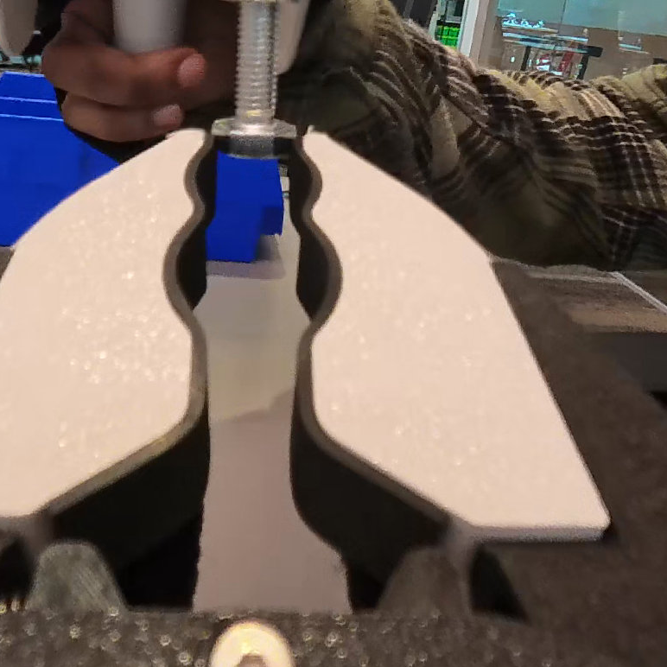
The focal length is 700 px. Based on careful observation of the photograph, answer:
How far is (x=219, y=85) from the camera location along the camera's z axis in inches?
8.95

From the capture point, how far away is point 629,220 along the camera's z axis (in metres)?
0.378

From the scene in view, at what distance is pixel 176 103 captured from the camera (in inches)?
8.40

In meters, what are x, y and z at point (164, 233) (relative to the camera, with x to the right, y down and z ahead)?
(-0.024, -0.015, 0.095)

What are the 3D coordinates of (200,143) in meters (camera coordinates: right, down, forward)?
(-0.023, -0.033, 0.113)

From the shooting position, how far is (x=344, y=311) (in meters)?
0.088

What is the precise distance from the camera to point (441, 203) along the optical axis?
1.126ft

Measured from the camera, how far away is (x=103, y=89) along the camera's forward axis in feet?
0.666

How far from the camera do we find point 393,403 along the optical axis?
7.8 centimetres

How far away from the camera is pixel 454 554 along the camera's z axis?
69 millimetres

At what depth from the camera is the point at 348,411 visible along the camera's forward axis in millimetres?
77
